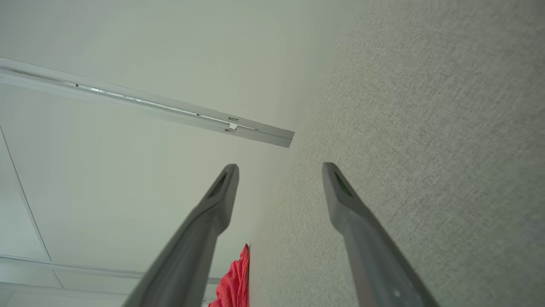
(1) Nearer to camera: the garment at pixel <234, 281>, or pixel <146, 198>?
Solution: The garment at pixel <234, 281>
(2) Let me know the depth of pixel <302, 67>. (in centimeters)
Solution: Approx. 67.2 centimeters
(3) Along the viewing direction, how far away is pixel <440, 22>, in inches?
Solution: Approx. 6.3 inches
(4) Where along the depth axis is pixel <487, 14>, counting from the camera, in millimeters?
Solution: Approx. 128 millimeters
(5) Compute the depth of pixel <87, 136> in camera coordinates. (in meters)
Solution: Approx. 0.738 meters
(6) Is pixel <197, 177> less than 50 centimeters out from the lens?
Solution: No
